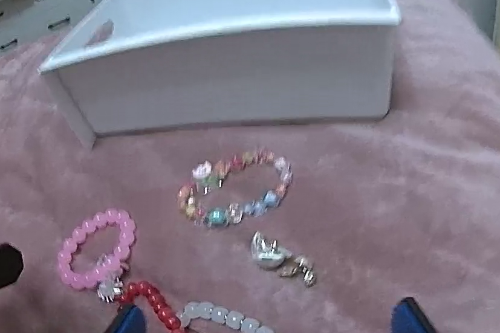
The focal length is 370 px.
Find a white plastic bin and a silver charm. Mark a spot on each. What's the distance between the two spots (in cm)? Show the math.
White plastic bin: at (282, 35), depth ≈ 23.3 cm
Silver charm: at (268, 256), depth ≈ 23.7 cm
Offset across the image ≈ 14.8 cm
Depth offset = 23.7 - 23.3 = 0.4 cm
Total distance = √(offset across the image² + depth offset²) = √(14.8² + 0.4²) = 14.8 cm
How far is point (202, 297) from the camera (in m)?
0.229
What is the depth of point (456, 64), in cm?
29.6
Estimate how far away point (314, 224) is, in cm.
24.3
